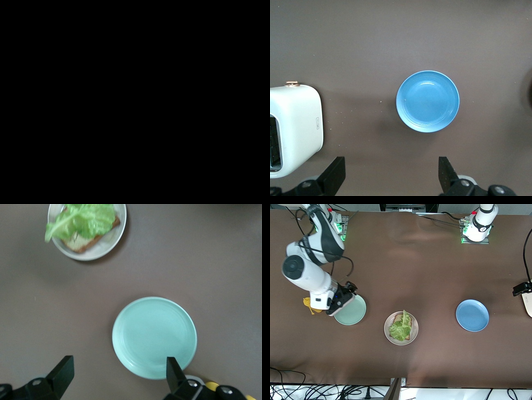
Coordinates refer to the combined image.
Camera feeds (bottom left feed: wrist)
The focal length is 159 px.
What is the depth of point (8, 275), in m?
0.448
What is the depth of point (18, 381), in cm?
47.1
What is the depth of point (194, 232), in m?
0.366
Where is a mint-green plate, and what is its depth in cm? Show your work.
Pixel: (154, 337)
Edge pixels: (117, 356), (191, 319)
Size in the image = √((191 − 117)² + (356 − 319)²) = 83 px
Physical size ≈ 20.0 cm
Distance from the camera = focal length × physical size ÷ size in the image = 159 × 20.0 ÷ 83 = 38.3 cm
